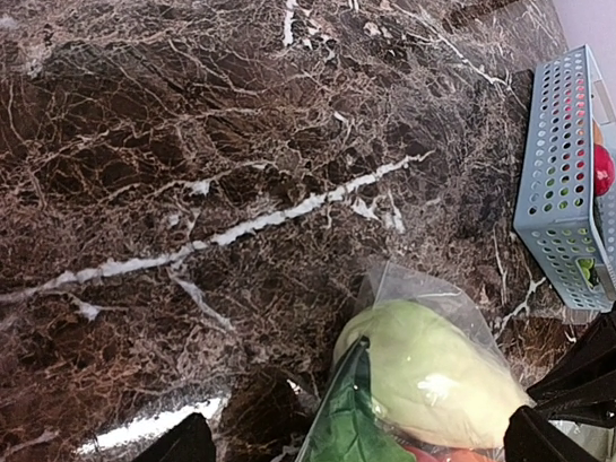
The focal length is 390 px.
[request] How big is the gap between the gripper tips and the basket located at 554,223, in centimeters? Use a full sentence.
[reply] From the end effector fingertips to the basket located at 554,223 it is 28.4 centimeters.
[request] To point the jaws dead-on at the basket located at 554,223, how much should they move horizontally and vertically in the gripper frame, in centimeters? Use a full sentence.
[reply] The in-plane displacement from the gripper axis to the basket located at 554,223 amounts to 17.3 centimeters to the right and 3.2 centimeters down.
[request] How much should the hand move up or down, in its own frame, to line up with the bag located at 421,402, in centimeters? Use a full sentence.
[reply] In the end effector's frame, the vertical correction needed to align with the bag located at 421,402 is 4.5 centimeters down.
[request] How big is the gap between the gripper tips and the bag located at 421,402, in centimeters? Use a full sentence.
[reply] From the end effector fingertips to the bag located at 421,402 it is 7.2 centimeters.
